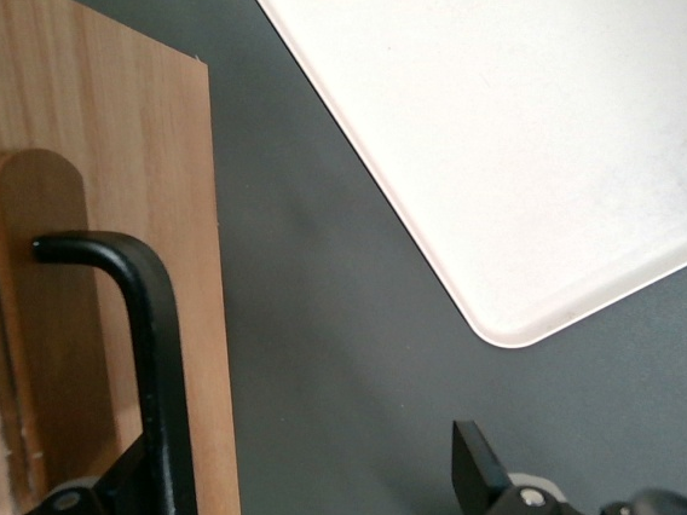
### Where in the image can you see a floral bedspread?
can't see any floral bedspread

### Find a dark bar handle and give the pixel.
(159, 380)

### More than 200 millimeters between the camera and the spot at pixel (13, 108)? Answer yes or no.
no

